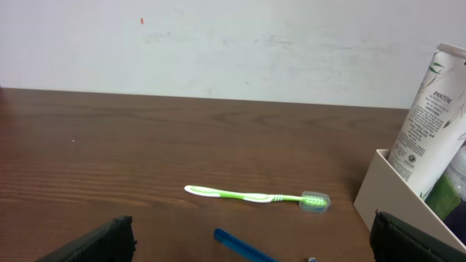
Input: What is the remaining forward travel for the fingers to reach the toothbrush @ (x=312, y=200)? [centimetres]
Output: Something like 18 centimetres.
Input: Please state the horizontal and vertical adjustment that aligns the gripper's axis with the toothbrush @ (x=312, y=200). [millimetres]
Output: Go 83 millimetres right and 136 millimetres down.
